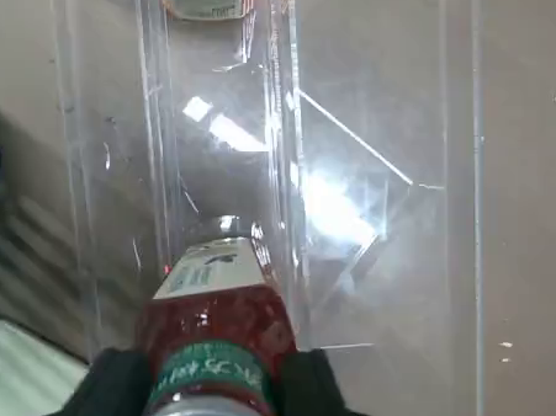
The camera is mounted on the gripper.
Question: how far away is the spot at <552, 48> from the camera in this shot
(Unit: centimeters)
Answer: 37.9 centimeters.

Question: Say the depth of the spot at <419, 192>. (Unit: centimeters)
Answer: 38.1 centimeters.

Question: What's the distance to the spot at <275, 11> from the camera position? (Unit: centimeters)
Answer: 36.0 centimeters.

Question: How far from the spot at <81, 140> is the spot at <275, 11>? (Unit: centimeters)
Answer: 17.6 centimeters.

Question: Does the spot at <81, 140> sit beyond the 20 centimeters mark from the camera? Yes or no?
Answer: Yes.

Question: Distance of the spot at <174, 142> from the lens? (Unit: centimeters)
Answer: 36.2 centimeters.

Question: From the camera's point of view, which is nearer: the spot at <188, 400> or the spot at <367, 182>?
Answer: The spot at <188, 400>.

